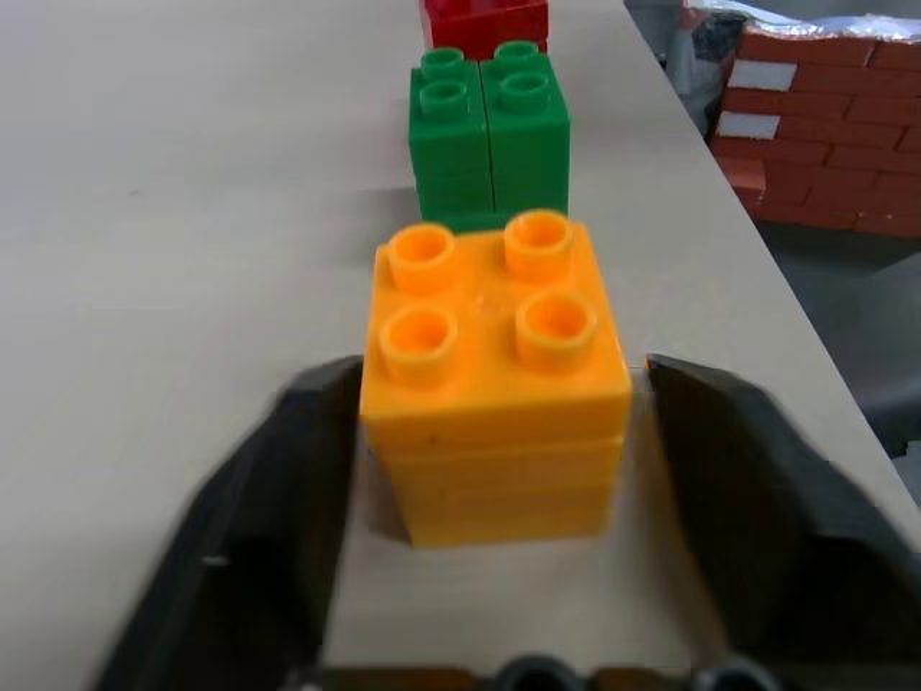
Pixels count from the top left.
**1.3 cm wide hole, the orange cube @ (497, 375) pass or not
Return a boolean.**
False

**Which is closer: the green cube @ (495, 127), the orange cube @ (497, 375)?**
The orange cube

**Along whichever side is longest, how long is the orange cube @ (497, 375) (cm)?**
4.8 cm

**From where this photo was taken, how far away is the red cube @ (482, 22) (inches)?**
5.4 in

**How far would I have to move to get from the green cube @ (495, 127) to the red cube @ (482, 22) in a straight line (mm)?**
52 mm

